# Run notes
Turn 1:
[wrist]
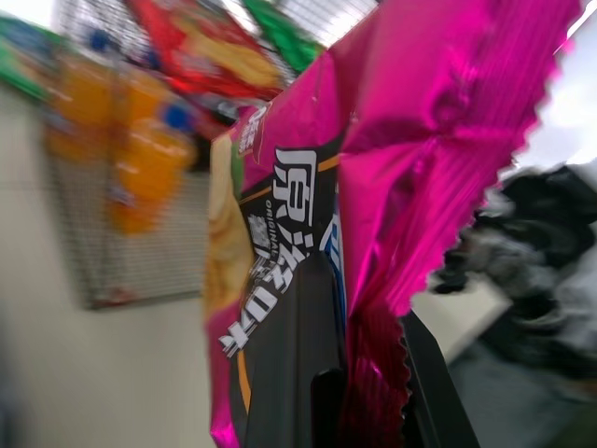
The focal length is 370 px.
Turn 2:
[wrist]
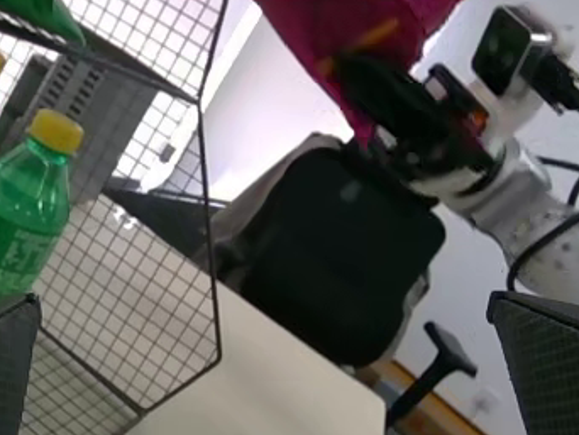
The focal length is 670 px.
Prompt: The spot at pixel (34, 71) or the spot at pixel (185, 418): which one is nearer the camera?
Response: The spot at pixel (185, 418)

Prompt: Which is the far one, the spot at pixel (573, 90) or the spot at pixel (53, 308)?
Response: The spot at pixel (53, 308)

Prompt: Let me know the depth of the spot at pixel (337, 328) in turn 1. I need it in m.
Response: 0.066 meters

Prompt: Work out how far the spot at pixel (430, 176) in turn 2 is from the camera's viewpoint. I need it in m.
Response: 0.445 meters

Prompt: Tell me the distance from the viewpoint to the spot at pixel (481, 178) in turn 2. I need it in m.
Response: 0.459 meters

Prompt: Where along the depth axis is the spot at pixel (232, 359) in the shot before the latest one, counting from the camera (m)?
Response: 0.131 meters

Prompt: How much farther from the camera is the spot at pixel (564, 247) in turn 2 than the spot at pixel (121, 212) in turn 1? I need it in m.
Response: 0.077 meters

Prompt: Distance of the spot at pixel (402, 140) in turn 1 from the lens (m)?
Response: 0.064 meters

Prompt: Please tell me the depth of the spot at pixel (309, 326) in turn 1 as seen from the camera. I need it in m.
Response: 0.064 meters

